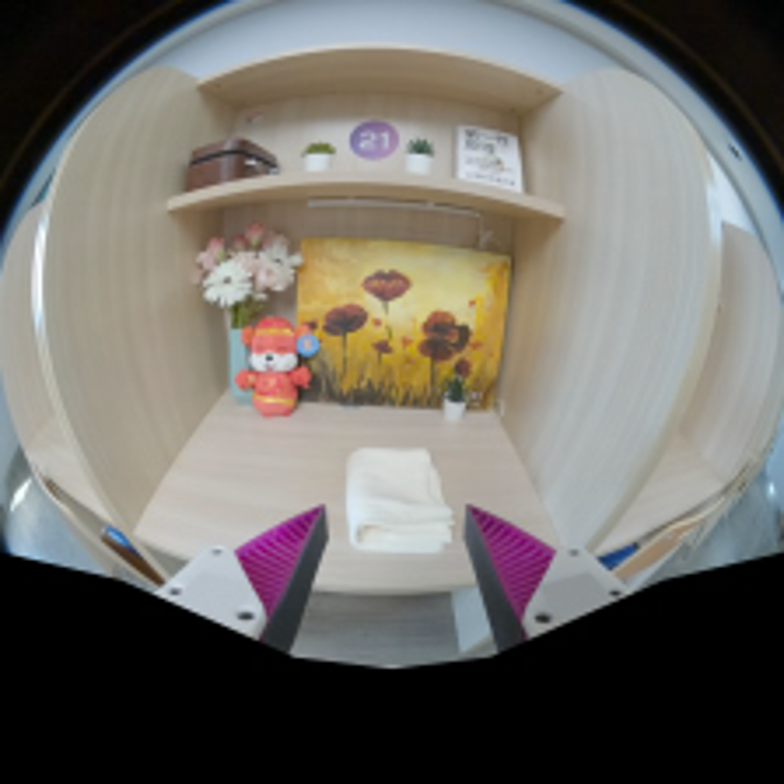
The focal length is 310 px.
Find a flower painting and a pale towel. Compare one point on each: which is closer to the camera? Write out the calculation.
Flower painting: at (393, 323), depth ~ 68.6 cm
Pale towel: at (393, 495), depth ~ 43.9 cm
Comparison: 43.9 < 68.6
Closer: pale towel
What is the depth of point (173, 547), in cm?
33.8
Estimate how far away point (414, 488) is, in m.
0.482
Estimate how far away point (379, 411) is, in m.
0.736
